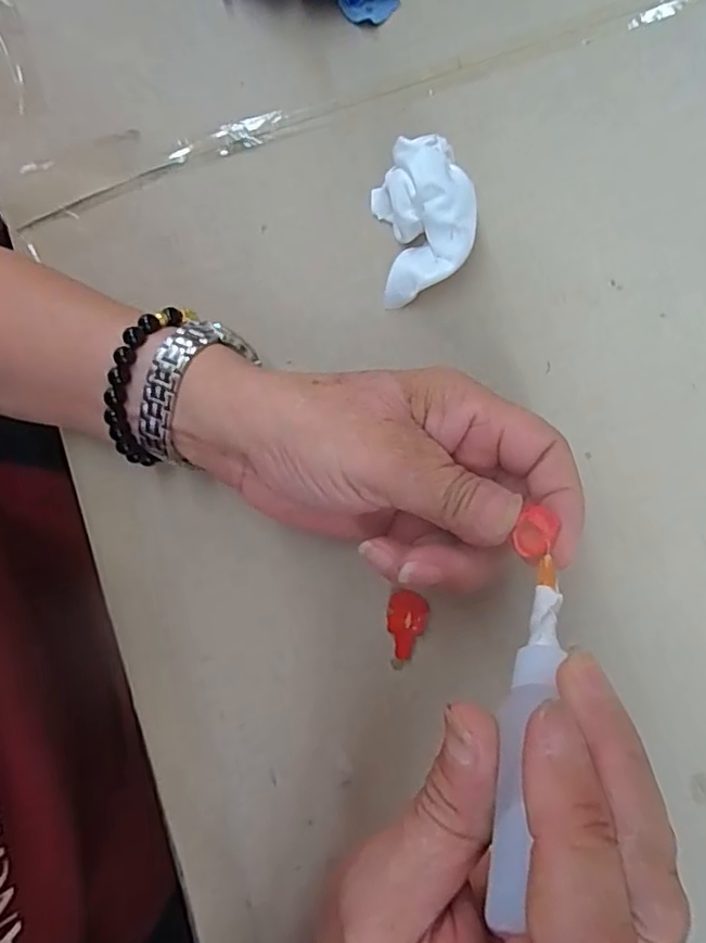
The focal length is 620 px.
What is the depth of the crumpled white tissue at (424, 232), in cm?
27.7
